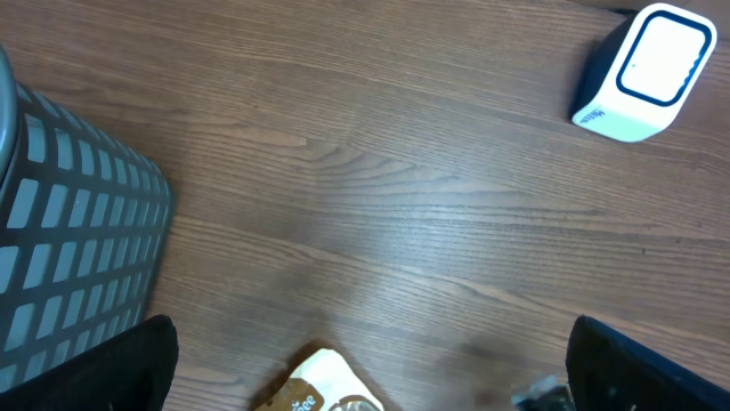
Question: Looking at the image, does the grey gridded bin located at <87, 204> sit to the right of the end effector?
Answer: No

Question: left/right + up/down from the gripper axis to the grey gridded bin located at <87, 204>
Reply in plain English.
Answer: In the gripper's frame, pointing the fingers straight at the grey gridded bin located at <87, 204> calls for a shift of 18.7cm left and 3.5cm down.

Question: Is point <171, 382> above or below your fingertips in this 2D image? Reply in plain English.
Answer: In the 2D image, point <171, 382> is below the fingertips.

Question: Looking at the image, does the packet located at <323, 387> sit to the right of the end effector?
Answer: No

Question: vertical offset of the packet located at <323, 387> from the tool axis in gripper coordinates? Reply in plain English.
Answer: The gripper's vertical error to the packet located at <323, 387>, expressed in its own frame, is 27.8cm down.

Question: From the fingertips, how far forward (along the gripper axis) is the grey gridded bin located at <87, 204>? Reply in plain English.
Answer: Counting only the direction the gripper points, the grey gridded bin located at <87, 204> is ahead of the jaw tips by 15.0cm.

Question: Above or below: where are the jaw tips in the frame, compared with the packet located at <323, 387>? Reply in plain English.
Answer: In the frame, the jaw tips are above the packet located at <323, 387>.

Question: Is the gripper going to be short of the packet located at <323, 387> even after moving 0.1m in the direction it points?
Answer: Yes

